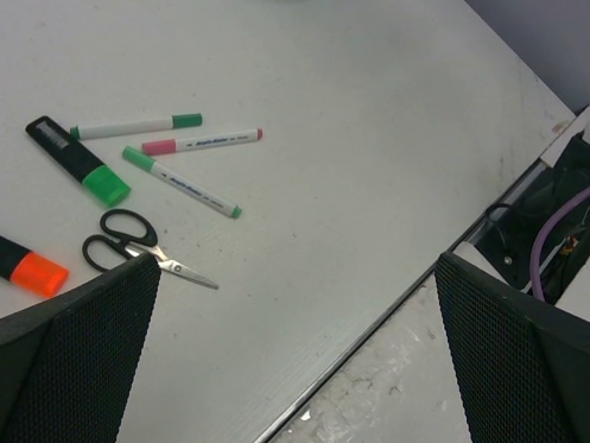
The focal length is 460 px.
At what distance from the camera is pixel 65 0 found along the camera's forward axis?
1.599 ft

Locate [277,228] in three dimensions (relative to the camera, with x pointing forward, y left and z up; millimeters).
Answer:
(456, 17, -7)

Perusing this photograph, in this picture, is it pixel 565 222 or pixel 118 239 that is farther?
pixel 565 222

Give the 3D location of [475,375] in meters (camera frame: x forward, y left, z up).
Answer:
(0.115, -0.045, -0.039)

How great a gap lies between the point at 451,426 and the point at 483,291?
37.1 centimetres

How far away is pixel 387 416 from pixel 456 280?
322 mm

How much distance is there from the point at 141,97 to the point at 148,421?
300 mm

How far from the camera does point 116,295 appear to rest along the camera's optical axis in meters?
0.122

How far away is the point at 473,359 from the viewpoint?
0.381 ft

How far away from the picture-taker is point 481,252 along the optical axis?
1.689ft

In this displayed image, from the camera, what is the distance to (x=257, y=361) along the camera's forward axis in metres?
0.400

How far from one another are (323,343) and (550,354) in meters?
0.357

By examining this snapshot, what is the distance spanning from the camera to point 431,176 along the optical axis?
1.786ft

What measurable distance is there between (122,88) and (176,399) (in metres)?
0.300

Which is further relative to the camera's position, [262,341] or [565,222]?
[565,222]

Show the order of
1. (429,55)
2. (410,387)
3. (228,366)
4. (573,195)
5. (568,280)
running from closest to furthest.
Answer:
(228,366) < (410,387) < (573,195) < (568,280) < (429,55)

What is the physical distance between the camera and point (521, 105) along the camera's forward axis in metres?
0.656

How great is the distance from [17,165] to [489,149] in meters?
0.534

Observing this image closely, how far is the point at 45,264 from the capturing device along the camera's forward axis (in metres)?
0.368

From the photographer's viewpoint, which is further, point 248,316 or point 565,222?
point 565,222

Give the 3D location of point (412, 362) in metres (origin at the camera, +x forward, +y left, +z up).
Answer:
(0.435, -0.111, -0.133)

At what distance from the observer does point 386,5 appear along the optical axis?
0.652 m

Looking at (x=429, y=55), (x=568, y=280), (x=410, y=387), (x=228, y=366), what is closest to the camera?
(x=228, y=366)
